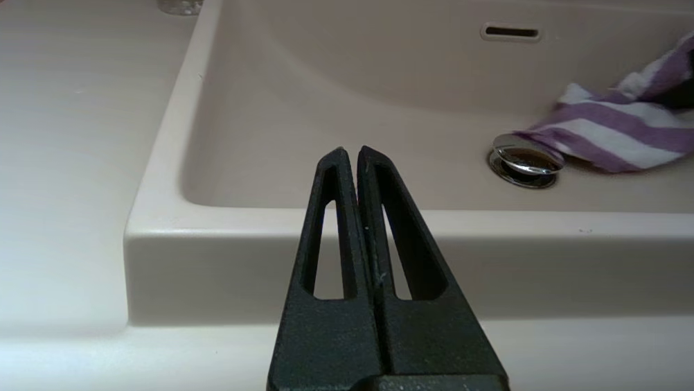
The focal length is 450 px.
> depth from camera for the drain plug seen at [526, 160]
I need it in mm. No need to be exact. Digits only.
428
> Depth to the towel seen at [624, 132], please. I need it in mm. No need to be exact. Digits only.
425
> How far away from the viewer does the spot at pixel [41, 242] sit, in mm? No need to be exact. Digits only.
219
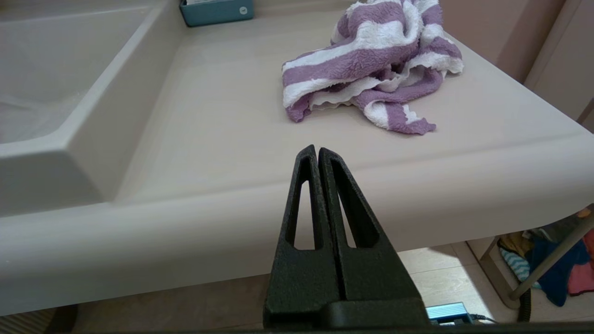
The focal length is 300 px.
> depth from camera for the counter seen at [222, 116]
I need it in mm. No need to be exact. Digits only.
288
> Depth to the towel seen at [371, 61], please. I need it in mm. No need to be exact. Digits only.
258
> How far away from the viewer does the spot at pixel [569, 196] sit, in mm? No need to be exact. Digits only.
235
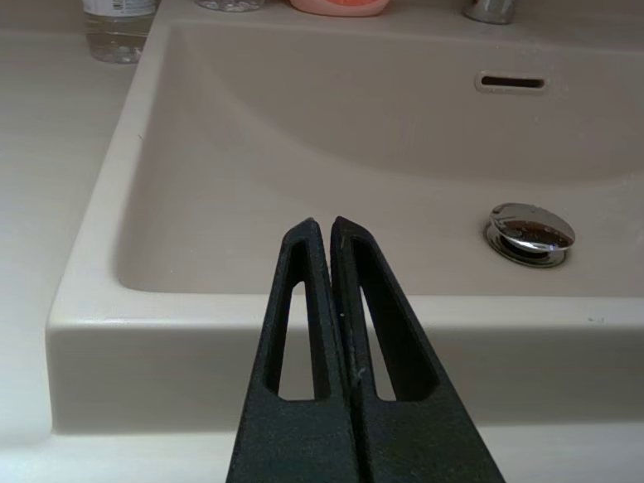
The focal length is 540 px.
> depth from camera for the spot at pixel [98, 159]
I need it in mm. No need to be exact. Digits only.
336
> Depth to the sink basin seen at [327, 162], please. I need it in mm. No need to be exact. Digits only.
471
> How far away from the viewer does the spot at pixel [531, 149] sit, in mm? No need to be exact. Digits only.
502
